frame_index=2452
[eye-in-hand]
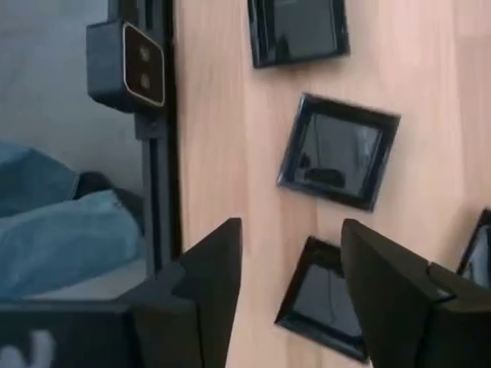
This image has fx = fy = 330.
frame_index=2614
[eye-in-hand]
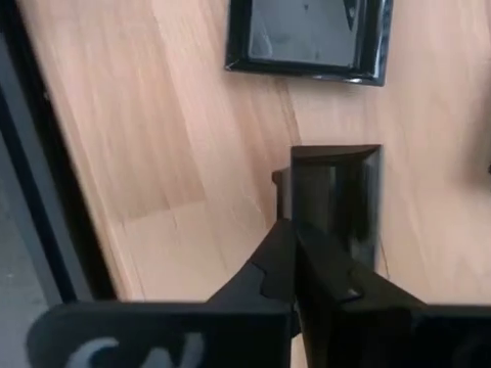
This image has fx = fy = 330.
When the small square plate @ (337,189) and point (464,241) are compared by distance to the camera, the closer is the small square plate @ (337,189).
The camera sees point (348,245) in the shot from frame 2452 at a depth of 0.104 metres.
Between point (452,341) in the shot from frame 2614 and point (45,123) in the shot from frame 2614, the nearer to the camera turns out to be point (452,341) in the shot from frame 2614.
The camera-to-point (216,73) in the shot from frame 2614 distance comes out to 0.140 metres.
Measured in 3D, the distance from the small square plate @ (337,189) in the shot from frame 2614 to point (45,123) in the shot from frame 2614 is 0.124 metres.
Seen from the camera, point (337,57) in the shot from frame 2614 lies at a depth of 0.134 metres.
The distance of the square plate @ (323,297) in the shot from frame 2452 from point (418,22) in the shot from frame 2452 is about 0.190 metres.
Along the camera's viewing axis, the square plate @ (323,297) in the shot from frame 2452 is 0.211 metres out.
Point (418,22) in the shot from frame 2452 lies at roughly 0.210 metres from the camera.
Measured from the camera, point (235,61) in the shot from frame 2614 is 0.131 metres away.
